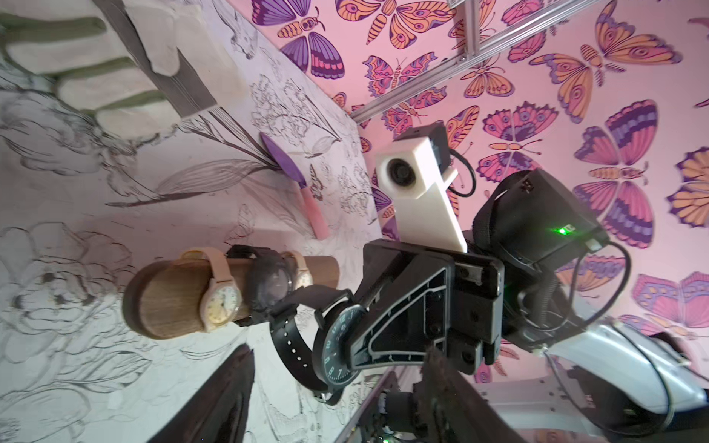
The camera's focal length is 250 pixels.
**Which of the black watch seen at x=270, y=285 and the beige watch seen at x=220, y=305 is the camera farther from?**
black watch

**Looking at this photo, would you say the stand seen at x=169, y=301 is nearer to the camera than the dark dial seen at x=337, y=347?**
No

**Could you estimate how far the surface at x=218, y=174 is from the camera (inches)?**
12.8

**How far does the camera sit from the surface at x=554, y=106 (inches)?**
27.7

**Which is the closer of the two, the surface at x=543, y=30 or the surface at x=298, y=353?**
surface at x=298, y=353

**Who's closer to the camera, the surface at x=316, y=193 or the surface at x=196, y=53?**
surface at x=196, y=53

